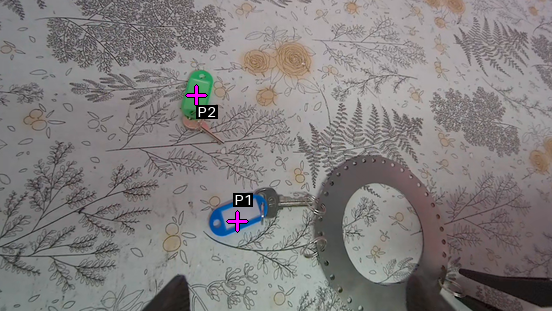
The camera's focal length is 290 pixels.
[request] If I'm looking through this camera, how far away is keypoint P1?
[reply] Depth: 0.240 meters.
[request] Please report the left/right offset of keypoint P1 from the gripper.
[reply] Best guess: 0.050 meters left.
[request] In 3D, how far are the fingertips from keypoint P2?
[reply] About 0.214 meters.
